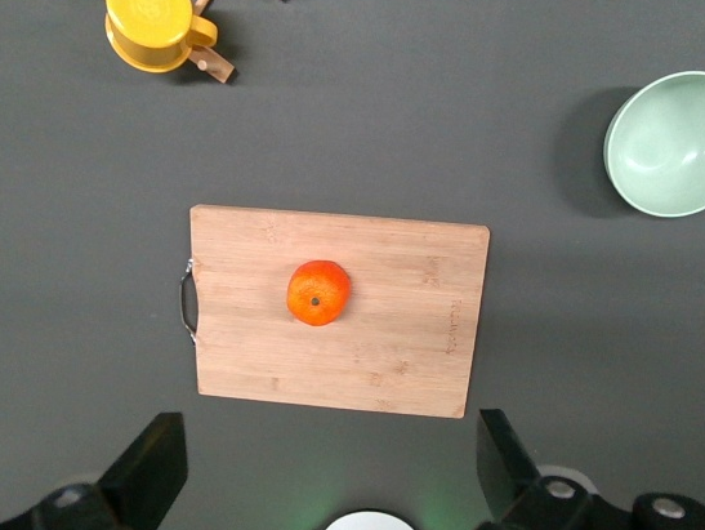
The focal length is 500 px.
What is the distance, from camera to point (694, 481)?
621mm

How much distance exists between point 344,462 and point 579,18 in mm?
578

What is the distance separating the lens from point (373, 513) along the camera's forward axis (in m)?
0.674

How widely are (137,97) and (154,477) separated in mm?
504

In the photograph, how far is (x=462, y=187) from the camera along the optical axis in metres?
0.537

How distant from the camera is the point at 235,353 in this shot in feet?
1.999

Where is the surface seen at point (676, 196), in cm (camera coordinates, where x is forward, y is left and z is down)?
(49.4, -32.9, -6.9)

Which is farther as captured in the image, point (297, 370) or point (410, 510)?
point (410, 510)

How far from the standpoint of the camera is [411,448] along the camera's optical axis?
63.8 cm

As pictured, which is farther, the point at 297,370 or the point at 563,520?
the point at 297,370

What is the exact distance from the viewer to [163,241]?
584 millimetres

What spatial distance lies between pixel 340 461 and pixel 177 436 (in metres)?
0.545

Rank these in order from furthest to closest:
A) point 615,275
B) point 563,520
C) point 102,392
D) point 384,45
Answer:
point 102,392 → point 615,275 → point 384,45 → point 563,520

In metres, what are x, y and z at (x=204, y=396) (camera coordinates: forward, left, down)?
(0.641, 0.188, 0.167)

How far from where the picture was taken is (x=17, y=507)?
2.362 feet

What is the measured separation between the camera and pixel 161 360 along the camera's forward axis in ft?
2.070

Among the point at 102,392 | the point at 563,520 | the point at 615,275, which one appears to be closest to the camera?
the point at 563,520

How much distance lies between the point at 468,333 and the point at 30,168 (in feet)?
1.755

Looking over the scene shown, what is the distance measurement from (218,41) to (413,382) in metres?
0.436

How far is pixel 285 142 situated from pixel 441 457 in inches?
17.03

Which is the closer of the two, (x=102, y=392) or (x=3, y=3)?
(x=3, y=3)

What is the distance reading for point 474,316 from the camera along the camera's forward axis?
56.6 centimetres

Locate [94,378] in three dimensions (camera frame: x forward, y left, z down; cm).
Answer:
(64.7, 33.0, 14.5)
